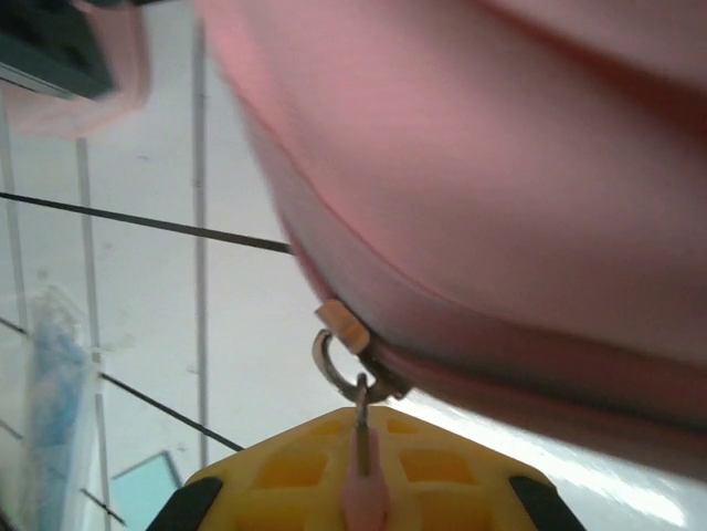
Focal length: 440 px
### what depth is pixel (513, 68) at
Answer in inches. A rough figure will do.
About 5 in

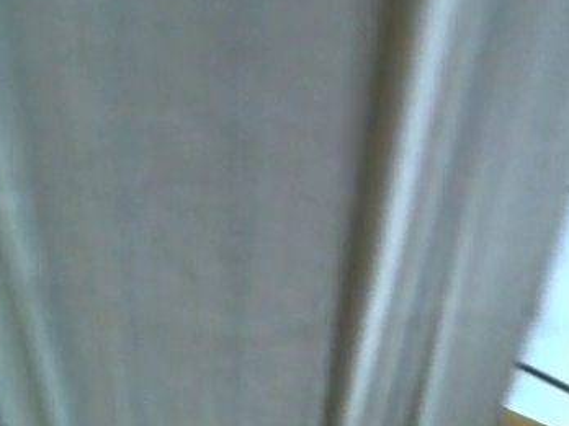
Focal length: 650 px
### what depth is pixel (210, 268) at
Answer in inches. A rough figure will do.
About 2 in

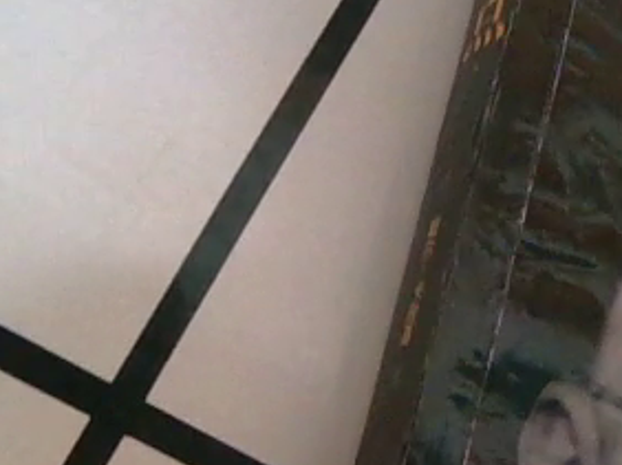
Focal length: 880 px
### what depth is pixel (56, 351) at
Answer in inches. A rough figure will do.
About 4 in

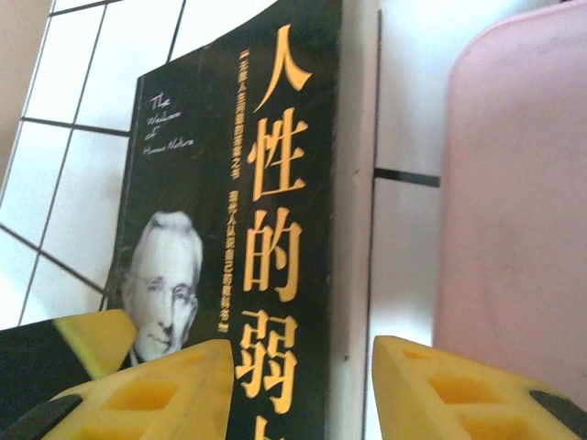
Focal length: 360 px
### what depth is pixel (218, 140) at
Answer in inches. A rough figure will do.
About 6 in

